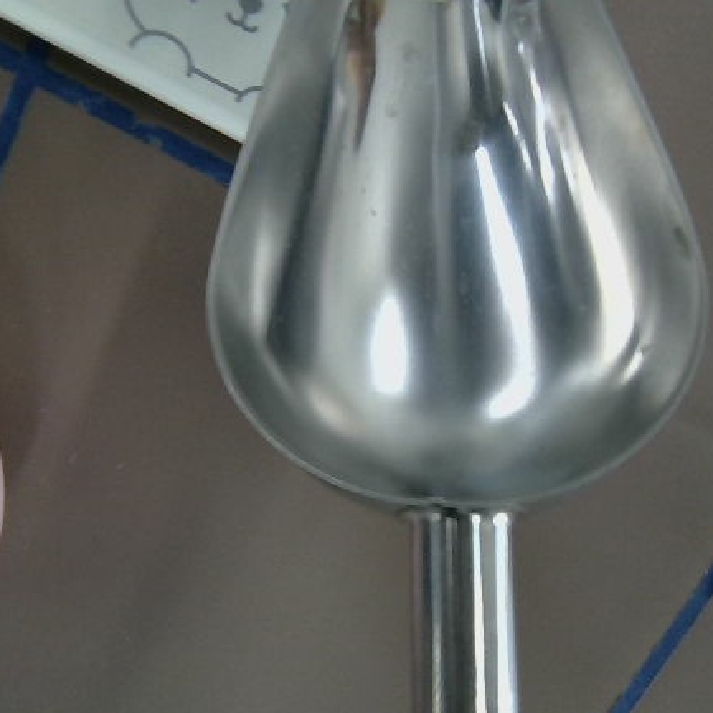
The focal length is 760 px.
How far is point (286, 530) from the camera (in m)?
0.383
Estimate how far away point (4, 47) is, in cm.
32.8
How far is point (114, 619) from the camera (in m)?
0.396
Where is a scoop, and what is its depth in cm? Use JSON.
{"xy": [456, 274], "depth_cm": 12.6}
